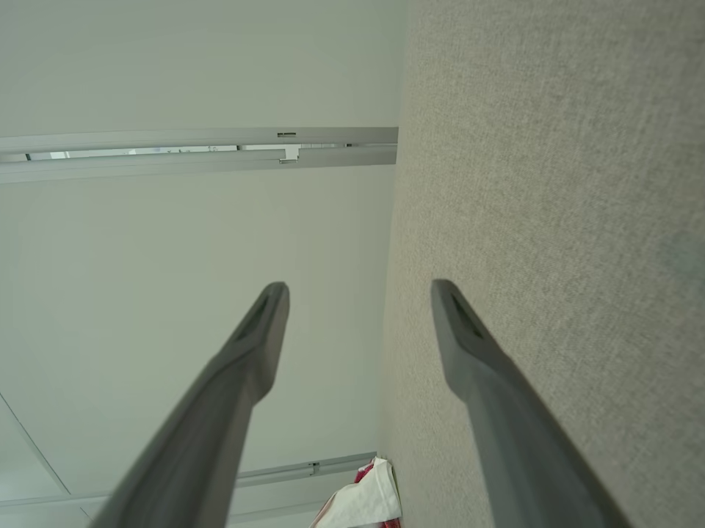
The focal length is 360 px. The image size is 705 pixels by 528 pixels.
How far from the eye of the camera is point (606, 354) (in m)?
0.14

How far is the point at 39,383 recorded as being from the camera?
76.3cm

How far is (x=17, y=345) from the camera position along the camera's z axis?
71.5 cm

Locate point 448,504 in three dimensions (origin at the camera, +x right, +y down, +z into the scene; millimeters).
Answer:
(77, 194, 290)

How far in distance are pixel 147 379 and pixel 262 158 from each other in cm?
56.5

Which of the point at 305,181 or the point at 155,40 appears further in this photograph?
the point at 305,181

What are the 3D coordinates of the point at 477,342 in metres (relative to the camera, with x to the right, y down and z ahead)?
(0.029, 0.018, 0.086)

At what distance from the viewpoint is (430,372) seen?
0.31m

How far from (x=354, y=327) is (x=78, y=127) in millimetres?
643

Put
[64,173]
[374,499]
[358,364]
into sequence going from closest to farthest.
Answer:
1. [374,499]
2. [64,173]
3. [358,364]

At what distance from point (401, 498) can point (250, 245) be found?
491mm

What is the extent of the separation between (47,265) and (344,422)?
2.518 ft

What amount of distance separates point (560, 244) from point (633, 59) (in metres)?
0.07

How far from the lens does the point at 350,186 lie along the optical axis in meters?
0.69

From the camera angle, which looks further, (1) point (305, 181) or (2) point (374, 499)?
(1) point (305, 181)

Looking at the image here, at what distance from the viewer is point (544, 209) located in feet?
0.53

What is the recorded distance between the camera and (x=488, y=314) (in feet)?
0.70

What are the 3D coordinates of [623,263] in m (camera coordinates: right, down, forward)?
(0.095, 0.000, 0.126)

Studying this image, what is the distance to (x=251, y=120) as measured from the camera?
60.3 cm

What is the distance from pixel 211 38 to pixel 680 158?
0.61 m

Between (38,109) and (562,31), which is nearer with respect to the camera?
(562,31)

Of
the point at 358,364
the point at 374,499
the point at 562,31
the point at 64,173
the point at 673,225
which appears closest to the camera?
the point at 673,225

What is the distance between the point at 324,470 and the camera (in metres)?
1.04
